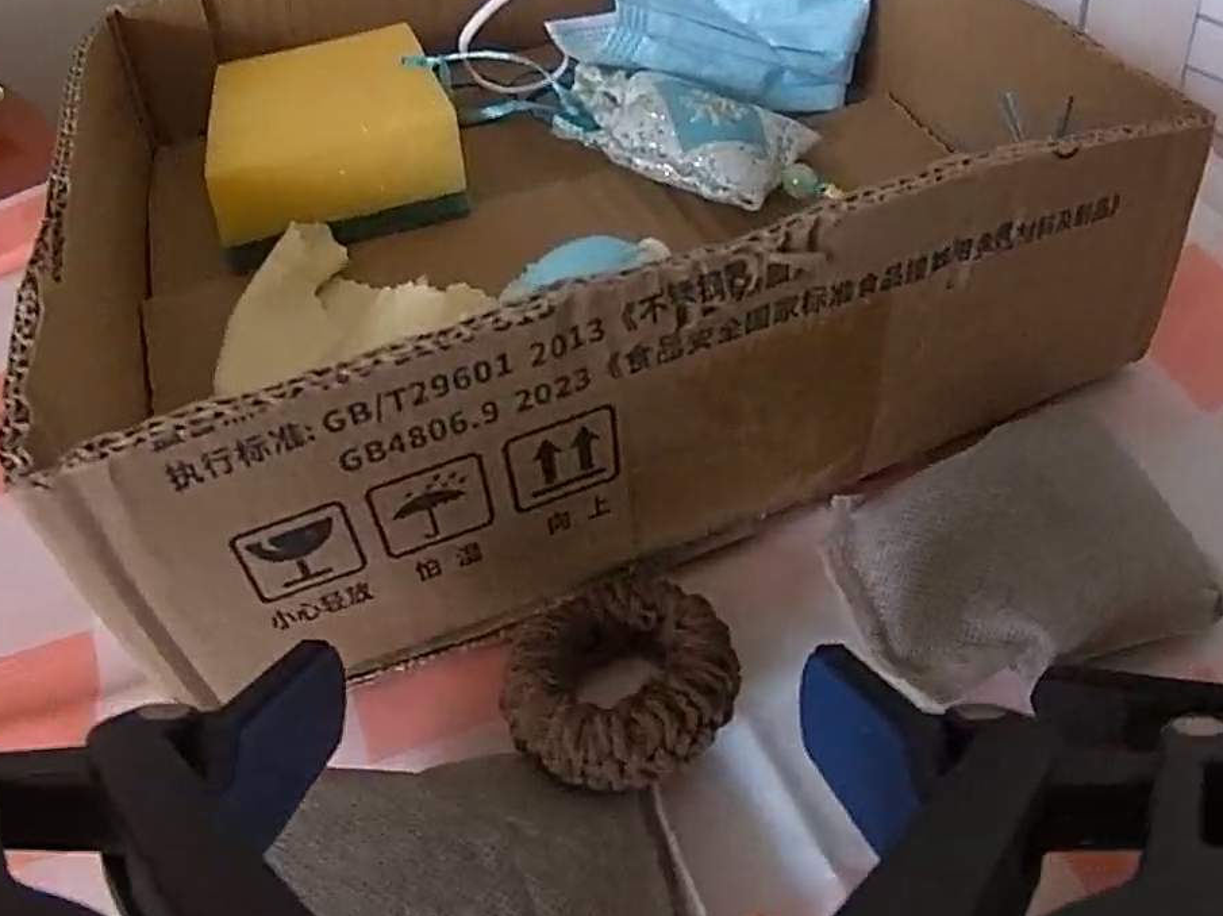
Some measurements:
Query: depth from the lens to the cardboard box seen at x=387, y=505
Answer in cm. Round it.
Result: 16
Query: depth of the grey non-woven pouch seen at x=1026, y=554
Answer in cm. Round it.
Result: 18
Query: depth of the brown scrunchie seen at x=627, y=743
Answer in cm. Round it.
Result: 16
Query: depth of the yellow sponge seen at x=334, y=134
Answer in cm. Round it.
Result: 26
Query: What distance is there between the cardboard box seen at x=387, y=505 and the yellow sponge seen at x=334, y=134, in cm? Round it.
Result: 13
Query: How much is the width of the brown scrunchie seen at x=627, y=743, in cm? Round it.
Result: 4
